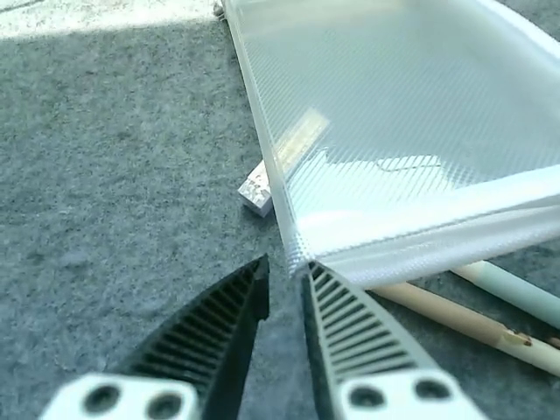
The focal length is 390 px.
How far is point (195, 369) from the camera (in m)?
0.085
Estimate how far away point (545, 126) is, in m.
0.196
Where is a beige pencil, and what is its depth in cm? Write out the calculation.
Position in the image: (537, 353)
Opposite edges: (464, 335), (474, 312)
Apparent span = √((474 - 464)² + (335 - 312)²) = 25 px
Real span ≈ 1.0 cm
Distance = focal length · real span / apparent span = 390 · 1.0 / 25 = 15.6 cm
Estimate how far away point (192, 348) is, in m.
0.091
